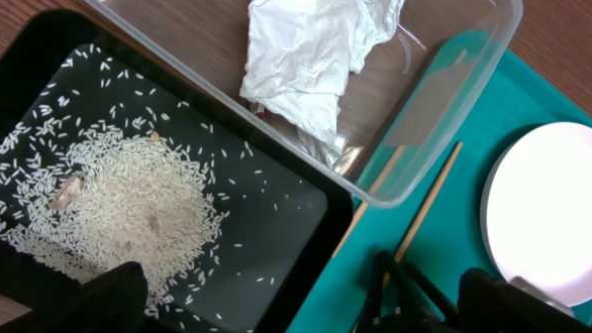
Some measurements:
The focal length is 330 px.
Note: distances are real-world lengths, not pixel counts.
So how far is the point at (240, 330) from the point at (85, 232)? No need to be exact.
Approx. 15 cm.
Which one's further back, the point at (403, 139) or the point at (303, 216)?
The point at (303, 216).
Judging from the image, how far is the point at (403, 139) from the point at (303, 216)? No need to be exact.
Approx. 11 cm.
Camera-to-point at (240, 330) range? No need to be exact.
Approx. 29 cm.
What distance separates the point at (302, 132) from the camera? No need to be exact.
Approx. 24 cm.
